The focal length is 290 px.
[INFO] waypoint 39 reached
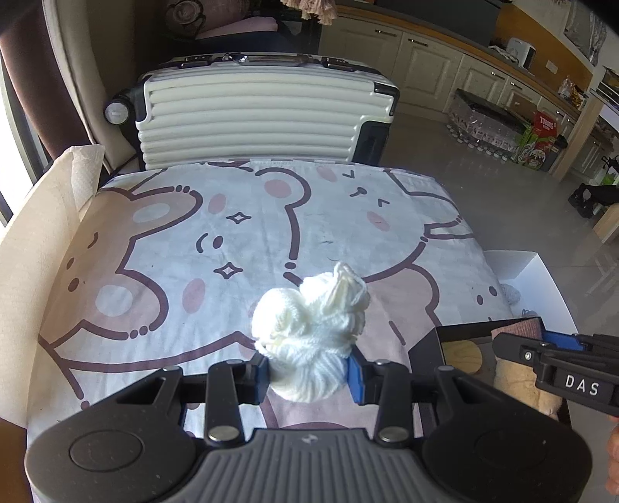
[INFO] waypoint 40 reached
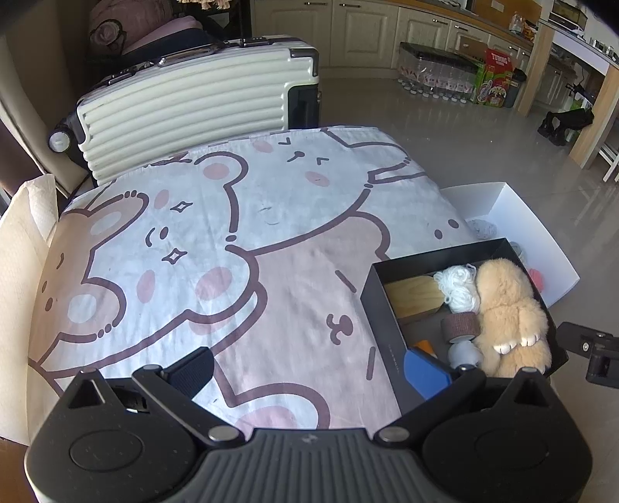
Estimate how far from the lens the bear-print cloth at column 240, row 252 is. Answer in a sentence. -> That's 14.5 inches.
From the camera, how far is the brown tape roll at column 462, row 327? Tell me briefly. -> Depth: 10.9 inches.
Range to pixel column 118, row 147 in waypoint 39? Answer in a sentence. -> I'd say 17.1 inches.
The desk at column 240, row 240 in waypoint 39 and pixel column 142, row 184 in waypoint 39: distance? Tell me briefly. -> About 9.8 inches, straight-line.
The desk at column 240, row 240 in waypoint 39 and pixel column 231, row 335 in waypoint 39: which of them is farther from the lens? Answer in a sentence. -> The more distant is the desk at column 240, row 240 in waypoint 39.
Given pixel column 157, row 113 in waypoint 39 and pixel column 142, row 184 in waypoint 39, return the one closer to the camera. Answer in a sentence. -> Pretty sure it's pixel column 157, row 113 in waypoint 39.
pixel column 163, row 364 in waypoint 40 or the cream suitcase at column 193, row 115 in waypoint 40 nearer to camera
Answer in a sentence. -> Pretty sure it's pixel column 163, row 364 in waypoint 40.
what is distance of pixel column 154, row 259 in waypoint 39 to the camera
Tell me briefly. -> 14.4 inches from the camera.
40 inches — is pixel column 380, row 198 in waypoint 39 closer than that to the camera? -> yes
